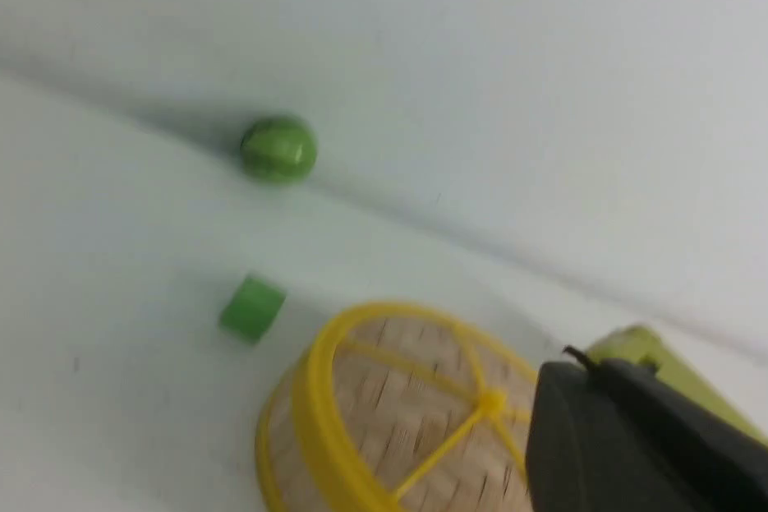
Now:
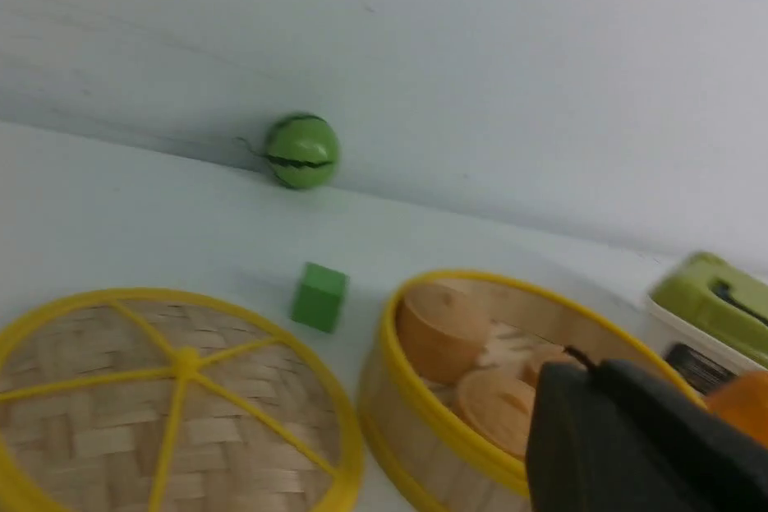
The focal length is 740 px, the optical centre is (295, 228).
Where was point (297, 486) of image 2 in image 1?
out of view
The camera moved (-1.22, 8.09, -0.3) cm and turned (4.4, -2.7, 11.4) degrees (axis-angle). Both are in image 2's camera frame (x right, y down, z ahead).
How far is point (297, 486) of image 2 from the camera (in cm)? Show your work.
In image 1: out of view, so can't triangulate
Depth ≈ 37.9 cm
